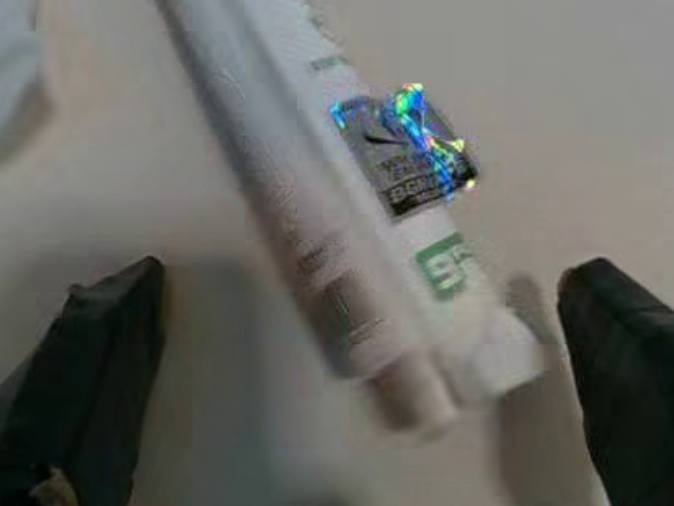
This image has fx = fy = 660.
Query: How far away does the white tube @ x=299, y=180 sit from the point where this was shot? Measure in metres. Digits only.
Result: 0.104
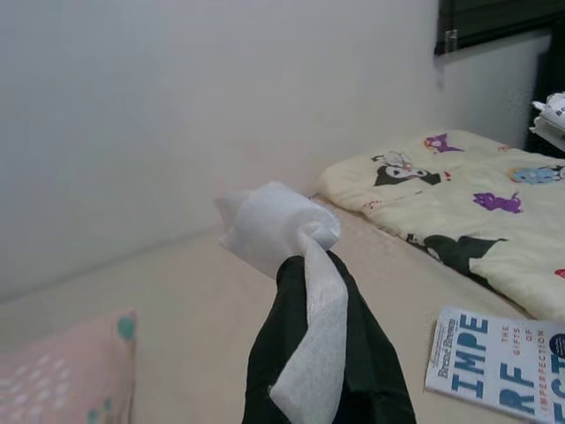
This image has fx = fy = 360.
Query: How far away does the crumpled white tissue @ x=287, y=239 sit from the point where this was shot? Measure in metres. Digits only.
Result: 0.117
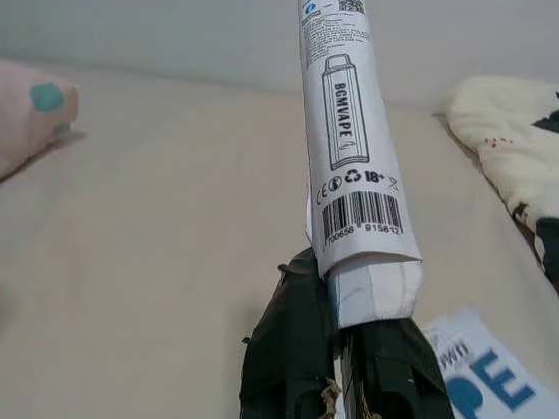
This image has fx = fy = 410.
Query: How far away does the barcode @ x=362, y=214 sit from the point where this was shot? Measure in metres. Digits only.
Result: 0.082
